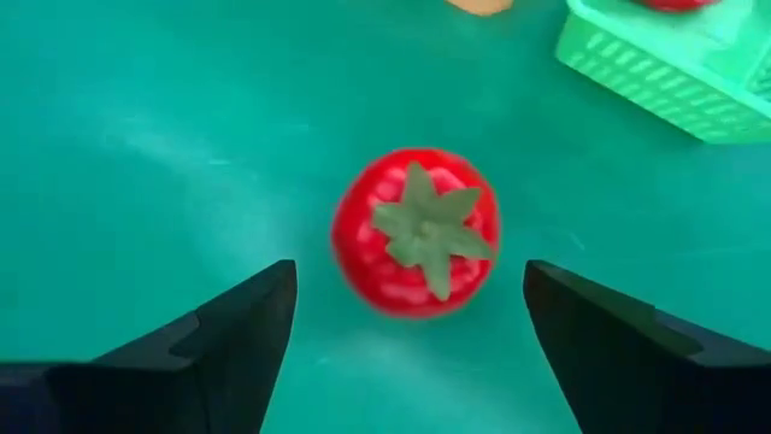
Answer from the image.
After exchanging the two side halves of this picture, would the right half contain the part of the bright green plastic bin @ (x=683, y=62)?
no

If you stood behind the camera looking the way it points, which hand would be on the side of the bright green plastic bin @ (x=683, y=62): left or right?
right

